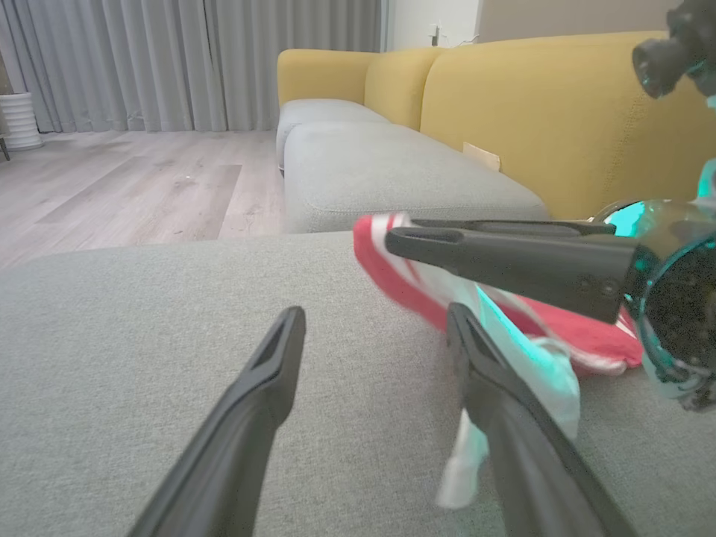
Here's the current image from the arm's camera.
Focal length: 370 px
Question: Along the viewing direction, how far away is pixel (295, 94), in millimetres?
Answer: 2719 millimetres.

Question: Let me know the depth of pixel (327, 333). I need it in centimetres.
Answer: 29.2 centimetres.

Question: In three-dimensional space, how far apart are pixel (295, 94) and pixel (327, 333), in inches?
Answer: 110.2 inches.

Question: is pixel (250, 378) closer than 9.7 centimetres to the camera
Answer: Yes.

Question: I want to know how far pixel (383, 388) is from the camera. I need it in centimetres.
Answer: 24.5 centimetres.

